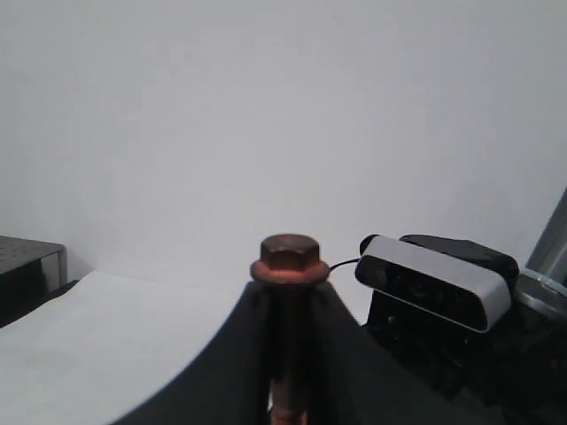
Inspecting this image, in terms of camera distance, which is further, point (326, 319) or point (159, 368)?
point (159, 368)

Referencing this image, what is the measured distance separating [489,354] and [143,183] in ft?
2.122

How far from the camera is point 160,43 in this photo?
716 millimetres

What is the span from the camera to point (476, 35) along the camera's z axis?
1.983ft

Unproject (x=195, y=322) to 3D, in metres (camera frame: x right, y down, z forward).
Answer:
(-0.139, 0.202, 0.686)

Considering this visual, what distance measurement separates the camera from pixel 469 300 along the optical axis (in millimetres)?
228

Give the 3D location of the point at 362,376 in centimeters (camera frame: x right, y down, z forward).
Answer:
(1.3, 3.0, 7.3)

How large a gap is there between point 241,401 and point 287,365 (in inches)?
1.67

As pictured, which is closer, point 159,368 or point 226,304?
point 159,368

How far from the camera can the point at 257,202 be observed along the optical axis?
2.410ft

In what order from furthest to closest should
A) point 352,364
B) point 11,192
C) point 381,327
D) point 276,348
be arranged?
point 11,192
point 381,327
point 276,348
point 352,364

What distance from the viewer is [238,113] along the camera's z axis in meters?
0.708

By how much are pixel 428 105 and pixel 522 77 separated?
12.4 cm

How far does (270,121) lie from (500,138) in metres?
0.338

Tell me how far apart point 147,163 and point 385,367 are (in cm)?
74.3

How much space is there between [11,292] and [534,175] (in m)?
0.838

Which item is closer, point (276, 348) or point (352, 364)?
point (352, 364)

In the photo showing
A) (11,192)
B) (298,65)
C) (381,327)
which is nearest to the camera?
(381,327)

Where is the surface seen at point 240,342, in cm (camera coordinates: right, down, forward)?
(-0.8, 2.9, 8.4)

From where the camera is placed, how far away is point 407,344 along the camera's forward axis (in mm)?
275

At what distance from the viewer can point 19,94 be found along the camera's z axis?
80.0 cm

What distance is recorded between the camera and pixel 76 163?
80.4cm

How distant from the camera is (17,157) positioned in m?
0.832
